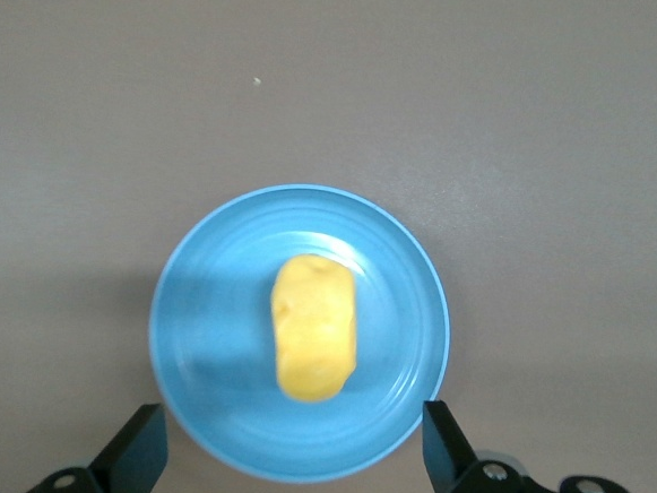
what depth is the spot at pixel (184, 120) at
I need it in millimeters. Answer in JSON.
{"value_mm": 313}

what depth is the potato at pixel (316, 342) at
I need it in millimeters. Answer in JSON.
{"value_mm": 250}

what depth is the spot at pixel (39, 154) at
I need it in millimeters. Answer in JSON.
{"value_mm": 313}

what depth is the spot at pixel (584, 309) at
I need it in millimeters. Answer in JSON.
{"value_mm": 310}

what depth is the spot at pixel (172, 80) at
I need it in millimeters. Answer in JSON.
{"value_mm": 313}

